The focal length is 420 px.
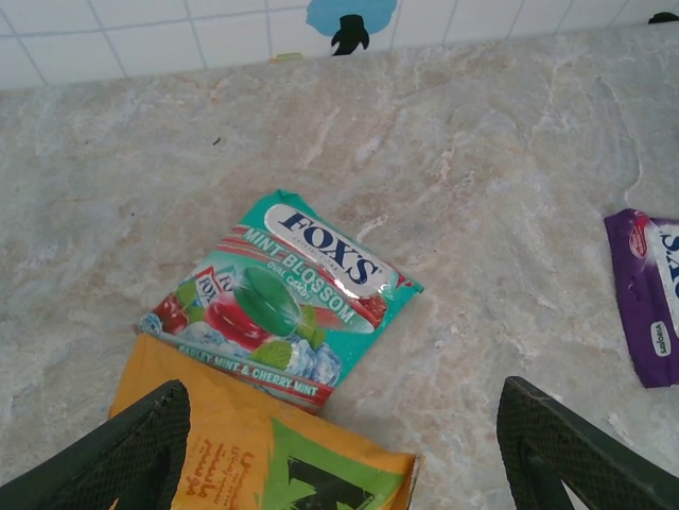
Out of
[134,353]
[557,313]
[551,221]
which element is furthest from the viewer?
[551,221]

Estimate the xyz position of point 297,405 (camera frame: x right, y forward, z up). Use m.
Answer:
(-0.024, 0.247, -0.088)

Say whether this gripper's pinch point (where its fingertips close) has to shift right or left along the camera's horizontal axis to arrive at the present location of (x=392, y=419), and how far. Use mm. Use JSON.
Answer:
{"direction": "right", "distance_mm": 33}

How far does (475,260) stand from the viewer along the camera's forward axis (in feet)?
1.05

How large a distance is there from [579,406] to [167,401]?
11.13 inches

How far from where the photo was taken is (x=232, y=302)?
0.26 meters

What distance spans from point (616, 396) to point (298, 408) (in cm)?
21.7

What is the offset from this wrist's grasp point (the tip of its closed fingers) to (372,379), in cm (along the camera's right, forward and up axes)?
(2.2, 18.2, -4.9)

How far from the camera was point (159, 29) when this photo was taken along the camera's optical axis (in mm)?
385

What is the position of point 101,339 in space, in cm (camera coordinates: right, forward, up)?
(-16.3, 28.3, -5.6)

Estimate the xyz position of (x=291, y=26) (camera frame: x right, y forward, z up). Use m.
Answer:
(-0.047, 0.411, 0.229)

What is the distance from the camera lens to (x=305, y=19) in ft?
1.33

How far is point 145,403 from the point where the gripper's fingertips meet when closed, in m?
0.04

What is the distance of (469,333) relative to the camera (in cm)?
29.5

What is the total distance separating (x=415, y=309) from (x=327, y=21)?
30.3 centimetres

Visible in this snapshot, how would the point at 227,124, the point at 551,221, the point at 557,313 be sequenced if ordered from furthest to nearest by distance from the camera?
the point at 227,124, the point at 551,221, the point at 557,313

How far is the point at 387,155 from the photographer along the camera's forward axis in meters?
0.36

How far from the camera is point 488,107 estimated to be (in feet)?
1.29

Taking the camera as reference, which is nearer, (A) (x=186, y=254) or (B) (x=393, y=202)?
(A) (x=186, y=254)

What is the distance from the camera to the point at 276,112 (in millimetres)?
382

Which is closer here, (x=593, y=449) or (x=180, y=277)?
(x=593, y=449)

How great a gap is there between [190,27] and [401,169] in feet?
0.80

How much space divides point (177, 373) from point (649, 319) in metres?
0.31

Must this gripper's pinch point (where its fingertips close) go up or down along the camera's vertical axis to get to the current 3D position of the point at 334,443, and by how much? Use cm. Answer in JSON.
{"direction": "down", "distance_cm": 6.4}

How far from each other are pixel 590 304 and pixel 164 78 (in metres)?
0.42

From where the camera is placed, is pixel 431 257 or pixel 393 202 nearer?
pixel 431 257

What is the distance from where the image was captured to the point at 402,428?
0.27m
